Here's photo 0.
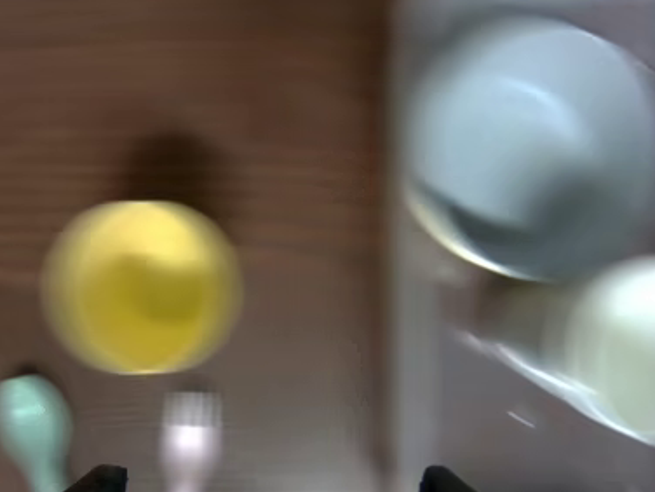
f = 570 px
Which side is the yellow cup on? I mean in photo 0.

left

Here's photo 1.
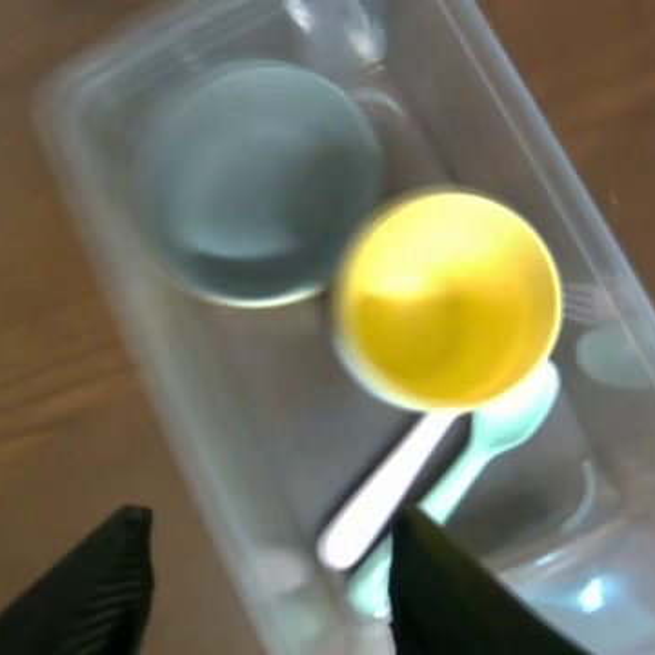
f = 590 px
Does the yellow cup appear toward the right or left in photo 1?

right

